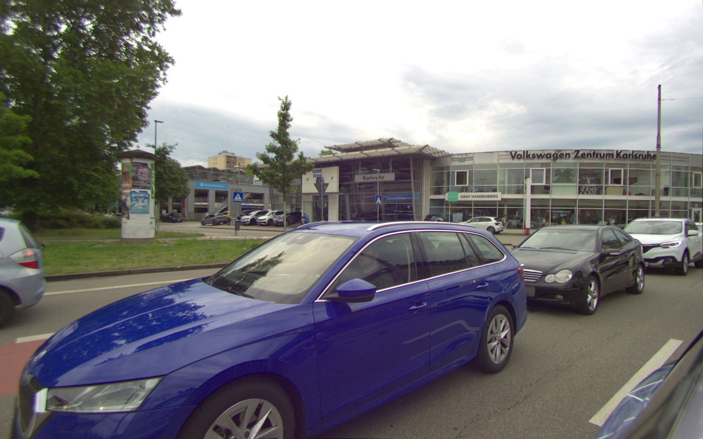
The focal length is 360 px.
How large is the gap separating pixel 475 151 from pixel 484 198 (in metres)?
4.40

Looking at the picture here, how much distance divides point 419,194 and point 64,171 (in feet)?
95.2

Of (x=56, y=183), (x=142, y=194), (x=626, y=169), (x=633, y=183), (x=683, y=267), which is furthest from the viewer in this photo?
(x=633, y=183)

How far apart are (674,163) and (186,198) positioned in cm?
6712

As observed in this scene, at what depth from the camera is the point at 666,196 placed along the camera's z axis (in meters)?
32.0

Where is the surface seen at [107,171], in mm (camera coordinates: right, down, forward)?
(-16419, -2876, 24904)

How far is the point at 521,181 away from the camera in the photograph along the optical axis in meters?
32.6

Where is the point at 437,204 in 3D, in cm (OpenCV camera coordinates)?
(946, -110, 3777)

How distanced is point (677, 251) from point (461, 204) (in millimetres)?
31154

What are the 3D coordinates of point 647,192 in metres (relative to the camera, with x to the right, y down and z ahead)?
(27.60, -2.04, 33.40)

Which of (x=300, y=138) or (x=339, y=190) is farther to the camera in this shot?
(x=339, y=190)

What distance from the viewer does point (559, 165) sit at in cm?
3307

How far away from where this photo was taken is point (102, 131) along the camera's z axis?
23.5m

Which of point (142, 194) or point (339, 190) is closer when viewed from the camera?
point (142, 194)

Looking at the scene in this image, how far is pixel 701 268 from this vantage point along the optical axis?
1114cm

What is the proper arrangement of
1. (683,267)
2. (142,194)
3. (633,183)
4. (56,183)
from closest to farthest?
(683,267), (142,194), (56,183), (633,183)

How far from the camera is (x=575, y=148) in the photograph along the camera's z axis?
104ft

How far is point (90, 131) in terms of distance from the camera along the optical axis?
20455 millimetres

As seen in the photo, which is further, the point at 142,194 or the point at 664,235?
the point at 142,194

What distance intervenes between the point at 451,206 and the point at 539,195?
9245 millimetres

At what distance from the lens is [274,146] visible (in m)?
16.1

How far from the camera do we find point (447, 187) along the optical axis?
36679 millimetres

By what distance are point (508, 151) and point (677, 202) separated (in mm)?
16953
